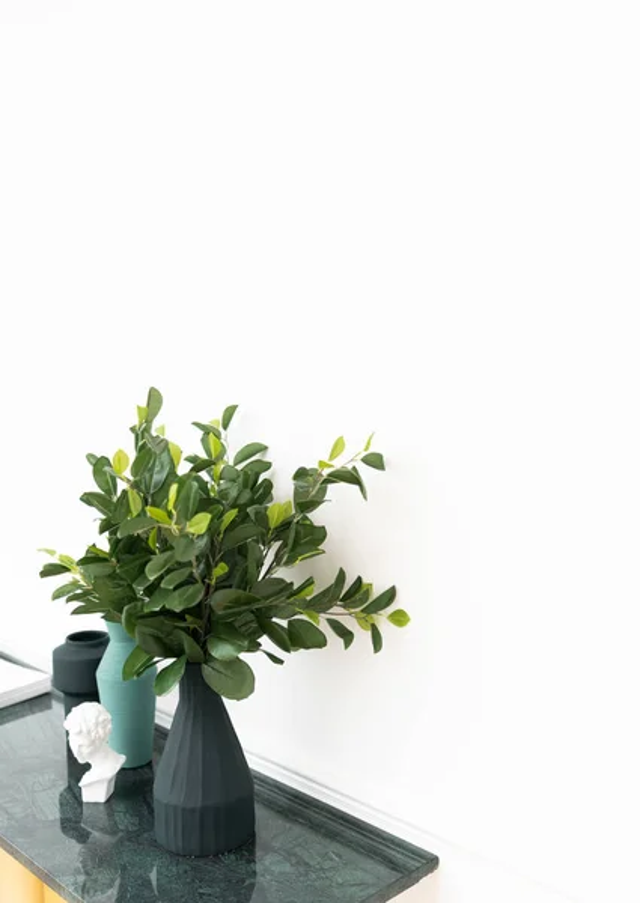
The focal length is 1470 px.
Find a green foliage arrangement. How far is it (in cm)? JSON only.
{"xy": [216, 557], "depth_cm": 186.6}
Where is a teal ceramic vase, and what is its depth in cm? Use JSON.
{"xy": [127, 700], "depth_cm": 212.1}
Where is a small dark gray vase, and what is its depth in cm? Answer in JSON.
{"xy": [202, 777], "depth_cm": 187.4}
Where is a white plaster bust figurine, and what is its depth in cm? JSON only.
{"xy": [94, 750], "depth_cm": 203.2}
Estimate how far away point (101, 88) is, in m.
2.284
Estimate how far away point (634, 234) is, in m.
1.642
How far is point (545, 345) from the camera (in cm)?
172.3
